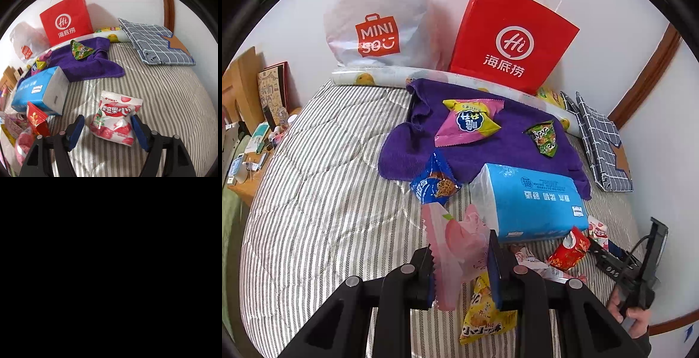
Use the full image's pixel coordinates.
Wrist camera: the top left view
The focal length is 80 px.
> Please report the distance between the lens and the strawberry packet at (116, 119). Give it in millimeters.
About 103 mm.
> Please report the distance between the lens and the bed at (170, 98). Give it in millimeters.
About 131 mm.
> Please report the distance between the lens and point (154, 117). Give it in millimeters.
About 116 mm.
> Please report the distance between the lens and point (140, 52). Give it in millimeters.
About 210 mm.
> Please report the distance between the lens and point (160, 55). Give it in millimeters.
About 173 mm.
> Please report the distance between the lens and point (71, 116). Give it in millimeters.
About 134 mm.
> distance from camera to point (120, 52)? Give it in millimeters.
About 245 mm.
